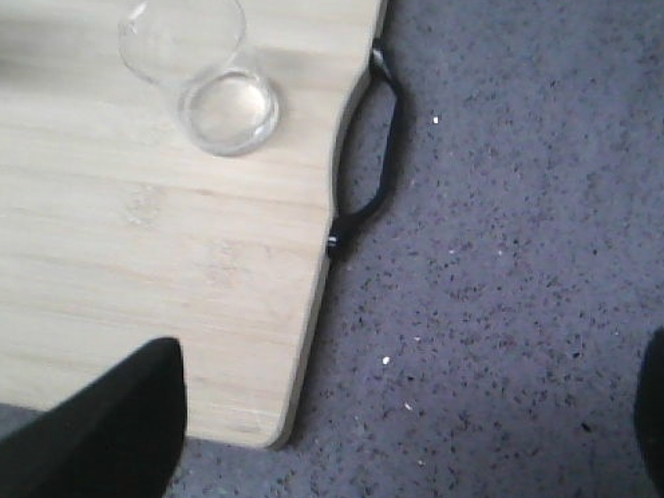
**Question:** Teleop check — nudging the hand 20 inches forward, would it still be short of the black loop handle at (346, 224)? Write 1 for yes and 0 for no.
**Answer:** 0

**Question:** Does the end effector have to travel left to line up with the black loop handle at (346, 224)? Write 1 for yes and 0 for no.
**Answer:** 1

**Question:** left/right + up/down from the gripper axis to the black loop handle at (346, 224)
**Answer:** 1.2 inches to the left, then 1.6 inches down

